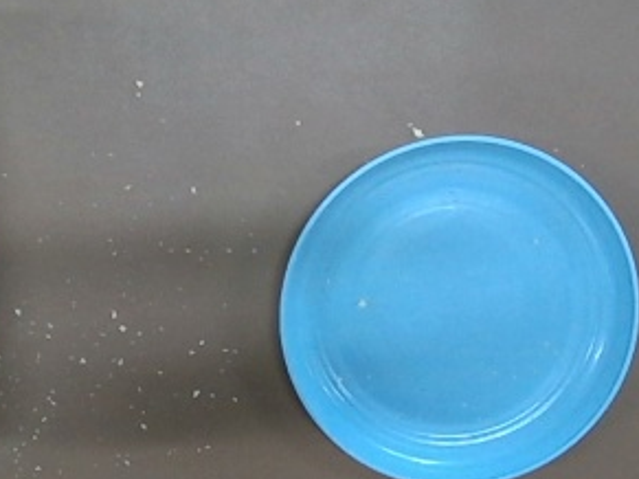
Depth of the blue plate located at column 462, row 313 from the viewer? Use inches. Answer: 19.2
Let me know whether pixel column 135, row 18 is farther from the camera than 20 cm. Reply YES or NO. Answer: YES
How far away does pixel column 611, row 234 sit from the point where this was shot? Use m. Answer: 0.470
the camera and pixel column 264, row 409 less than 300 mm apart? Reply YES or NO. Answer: NO
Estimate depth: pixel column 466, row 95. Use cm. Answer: 47.7
